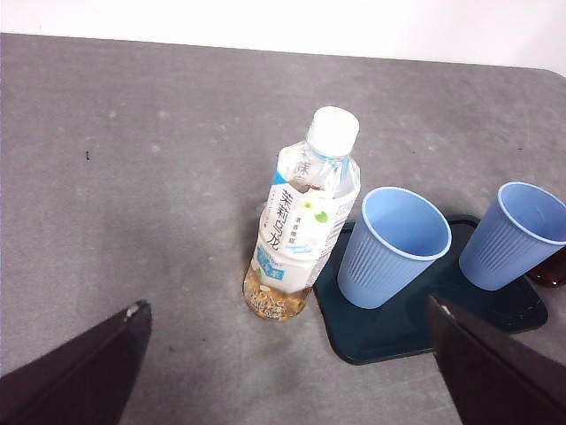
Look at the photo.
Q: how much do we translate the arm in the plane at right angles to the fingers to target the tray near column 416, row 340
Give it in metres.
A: Right by 0.123 meters, down by 0.185 meters
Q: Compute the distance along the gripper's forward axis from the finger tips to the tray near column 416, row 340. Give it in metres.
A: 0.222 meters
